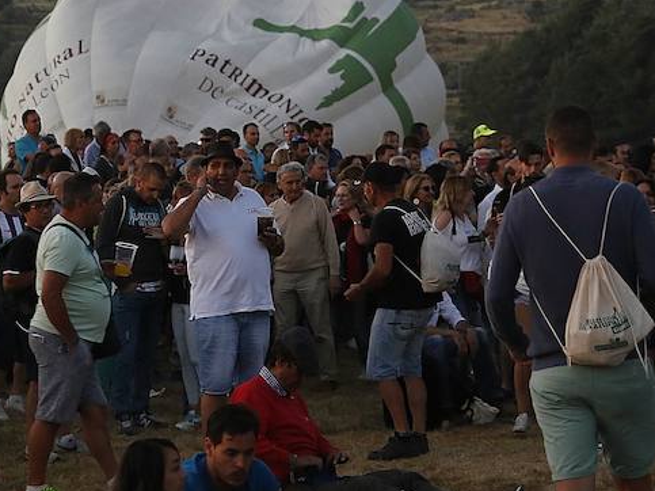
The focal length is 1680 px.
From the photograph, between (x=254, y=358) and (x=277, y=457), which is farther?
(x=254, y=358)

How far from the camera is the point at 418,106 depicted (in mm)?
21076

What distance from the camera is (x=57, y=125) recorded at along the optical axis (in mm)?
20158

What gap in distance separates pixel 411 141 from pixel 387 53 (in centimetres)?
394

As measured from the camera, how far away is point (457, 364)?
426 inches

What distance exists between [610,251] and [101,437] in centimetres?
344

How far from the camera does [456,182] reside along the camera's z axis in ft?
34.2

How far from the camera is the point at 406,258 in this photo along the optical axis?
9.74m

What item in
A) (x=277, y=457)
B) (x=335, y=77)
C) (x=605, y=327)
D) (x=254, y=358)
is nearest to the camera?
(x=605, y=327)

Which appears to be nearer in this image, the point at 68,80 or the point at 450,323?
the point at 450,323

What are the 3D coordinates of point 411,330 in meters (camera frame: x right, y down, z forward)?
(0.49, 0.49, 9.78)

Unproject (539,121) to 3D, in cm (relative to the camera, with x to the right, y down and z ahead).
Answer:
(890, -522, 7100)

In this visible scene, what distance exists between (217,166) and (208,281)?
0.64m

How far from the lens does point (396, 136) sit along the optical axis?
18183mm

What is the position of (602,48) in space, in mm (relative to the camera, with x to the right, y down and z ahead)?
(11269, -8077, 69222)

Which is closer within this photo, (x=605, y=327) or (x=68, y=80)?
(x=605, y=327)

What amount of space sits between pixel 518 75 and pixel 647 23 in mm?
6518

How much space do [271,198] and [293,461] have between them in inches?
215

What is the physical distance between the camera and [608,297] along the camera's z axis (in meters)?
5.61

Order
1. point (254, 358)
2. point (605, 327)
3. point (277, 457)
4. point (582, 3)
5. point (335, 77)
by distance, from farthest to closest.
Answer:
point (582, 3)
point (335, 77)
point (254, 358)
point (277, 457)
point (605, 327)

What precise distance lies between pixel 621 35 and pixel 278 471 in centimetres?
6251

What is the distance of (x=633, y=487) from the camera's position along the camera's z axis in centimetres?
595

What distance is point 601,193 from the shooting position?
5.77 m
